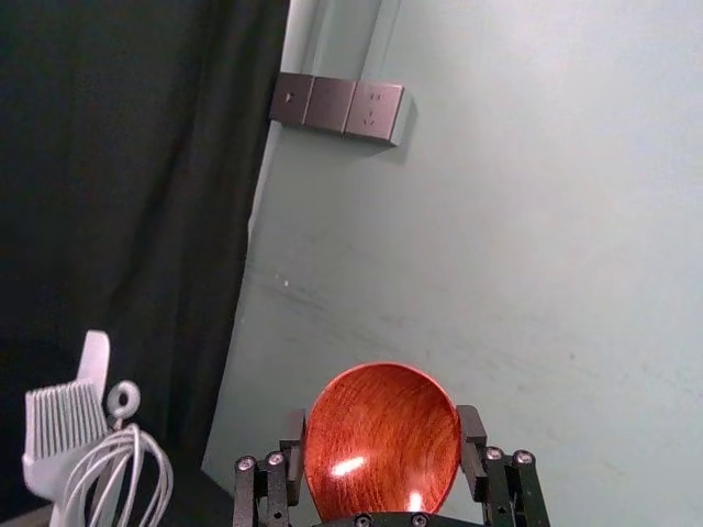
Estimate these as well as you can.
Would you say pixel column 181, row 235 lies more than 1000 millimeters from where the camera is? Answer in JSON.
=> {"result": false}
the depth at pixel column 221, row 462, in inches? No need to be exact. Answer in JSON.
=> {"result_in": 37}
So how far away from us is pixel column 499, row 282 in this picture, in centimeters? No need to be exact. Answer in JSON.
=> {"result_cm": 63}
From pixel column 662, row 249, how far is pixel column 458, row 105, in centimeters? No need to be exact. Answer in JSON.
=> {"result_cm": 34}
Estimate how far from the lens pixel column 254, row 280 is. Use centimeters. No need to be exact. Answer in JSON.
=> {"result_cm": 88}
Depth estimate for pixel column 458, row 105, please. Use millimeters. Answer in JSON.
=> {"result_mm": 660}
